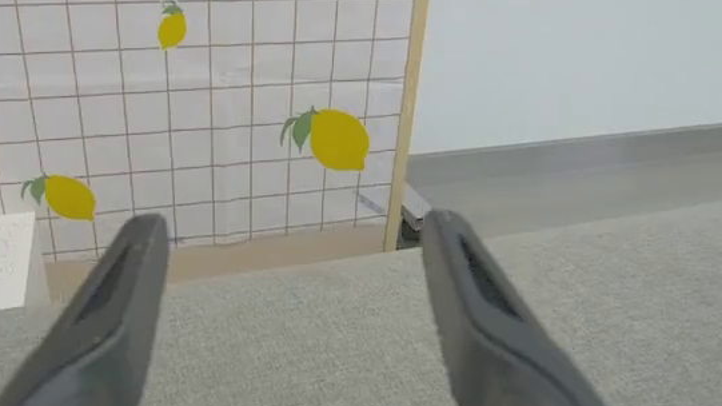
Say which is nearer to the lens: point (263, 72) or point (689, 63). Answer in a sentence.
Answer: Point (263, 72) is in front.
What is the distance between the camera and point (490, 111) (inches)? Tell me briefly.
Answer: Approximately 46.0 inches.
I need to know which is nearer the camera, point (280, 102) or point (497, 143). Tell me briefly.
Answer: Point (280, 102), by the look of it.
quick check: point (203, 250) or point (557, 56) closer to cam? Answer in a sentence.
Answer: I'd say point (203, 250).
